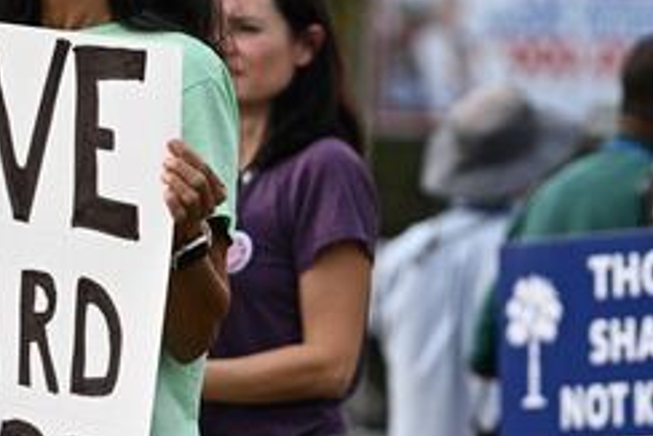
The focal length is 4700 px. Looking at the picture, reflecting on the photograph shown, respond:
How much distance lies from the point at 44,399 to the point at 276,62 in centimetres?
221

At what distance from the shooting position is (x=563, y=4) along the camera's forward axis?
66.2 meters

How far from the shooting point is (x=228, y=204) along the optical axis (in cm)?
610

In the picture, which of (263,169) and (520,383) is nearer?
(263,169)

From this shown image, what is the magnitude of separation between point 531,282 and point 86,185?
3.67 metres

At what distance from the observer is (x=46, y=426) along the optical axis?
238 inches

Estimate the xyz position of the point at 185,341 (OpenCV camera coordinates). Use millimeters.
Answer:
(-180, 158, 6032)

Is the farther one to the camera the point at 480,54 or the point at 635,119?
the point at 480,54

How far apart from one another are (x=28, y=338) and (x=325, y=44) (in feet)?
7.44

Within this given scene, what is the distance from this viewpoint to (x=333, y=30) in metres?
8.28

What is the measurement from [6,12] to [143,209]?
0.55 meters

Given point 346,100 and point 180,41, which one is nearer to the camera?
point 180,41

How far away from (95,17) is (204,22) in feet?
0.48

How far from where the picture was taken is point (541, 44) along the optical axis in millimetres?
67153

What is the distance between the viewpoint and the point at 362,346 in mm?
7720

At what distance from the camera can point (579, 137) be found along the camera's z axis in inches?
455

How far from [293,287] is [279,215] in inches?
4.9

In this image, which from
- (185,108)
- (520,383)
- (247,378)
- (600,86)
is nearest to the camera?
(185,108)

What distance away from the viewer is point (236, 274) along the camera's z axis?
308 inches

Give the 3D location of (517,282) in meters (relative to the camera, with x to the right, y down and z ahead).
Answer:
(0.39, 0.13, 9.62)

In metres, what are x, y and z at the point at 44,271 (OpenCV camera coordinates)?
(-0.36, 0.07, 6.05)

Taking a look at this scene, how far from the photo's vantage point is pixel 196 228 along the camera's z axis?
19.5 feet

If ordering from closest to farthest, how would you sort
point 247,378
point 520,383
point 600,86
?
point 247,378 < point 520,383 < point 600,86
